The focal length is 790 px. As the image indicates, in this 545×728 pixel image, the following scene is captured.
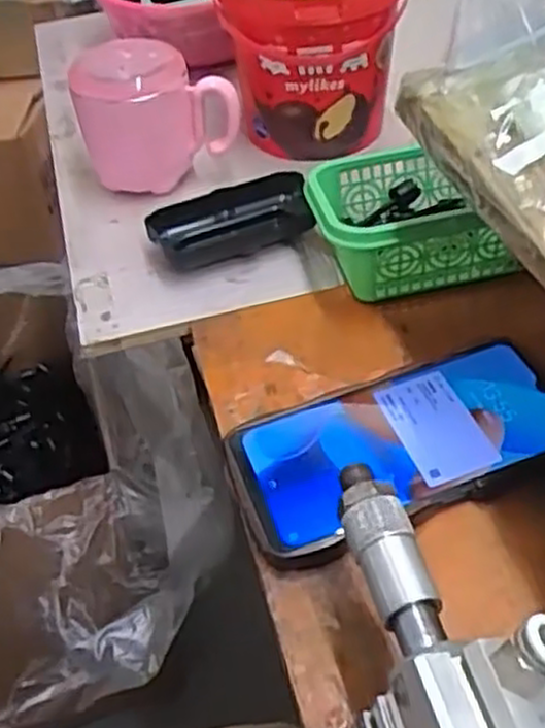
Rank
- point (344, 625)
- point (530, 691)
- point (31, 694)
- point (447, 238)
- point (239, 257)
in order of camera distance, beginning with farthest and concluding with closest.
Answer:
point (31, 694) > point (239, 257) > point (447, 238) > point (344, 625) > point (530, 691)

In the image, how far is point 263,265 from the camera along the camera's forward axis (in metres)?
0.505

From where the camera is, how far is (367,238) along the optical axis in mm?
424

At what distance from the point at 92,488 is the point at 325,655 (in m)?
0.424

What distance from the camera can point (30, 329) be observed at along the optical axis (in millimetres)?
929

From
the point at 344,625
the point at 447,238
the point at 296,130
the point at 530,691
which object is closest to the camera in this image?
the point at 530,691

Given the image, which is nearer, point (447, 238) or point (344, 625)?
point (344, 625)

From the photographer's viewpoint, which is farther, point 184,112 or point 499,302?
point 184,112

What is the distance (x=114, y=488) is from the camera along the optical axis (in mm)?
716

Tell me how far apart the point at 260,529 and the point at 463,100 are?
0.715 ft

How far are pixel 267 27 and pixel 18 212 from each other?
120.4 cm

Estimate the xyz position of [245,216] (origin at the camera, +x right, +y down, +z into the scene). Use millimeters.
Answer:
(-18, -100, 531)

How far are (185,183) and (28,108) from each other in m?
0.999

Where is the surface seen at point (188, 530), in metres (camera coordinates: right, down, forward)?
(-0.073, 0.143, 0.697)

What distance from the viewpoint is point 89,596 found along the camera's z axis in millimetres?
706

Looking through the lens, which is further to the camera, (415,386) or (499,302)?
(499,302)

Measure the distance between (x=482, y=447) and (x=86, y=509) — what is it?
43.2cm

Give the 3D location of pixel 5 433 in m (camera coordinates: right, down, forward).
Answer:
(-0.298, 0.077, 0.897)

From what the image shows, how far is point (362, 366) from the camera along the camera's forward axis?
43.8 cm

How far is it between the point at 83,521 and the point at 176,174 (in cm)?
32.5

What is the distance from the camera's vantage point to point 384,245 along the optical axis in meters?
0.429

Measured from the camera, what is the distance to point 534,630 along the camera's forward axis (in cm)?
22.1

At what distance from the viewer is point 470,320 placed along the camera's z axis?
454 millimetres
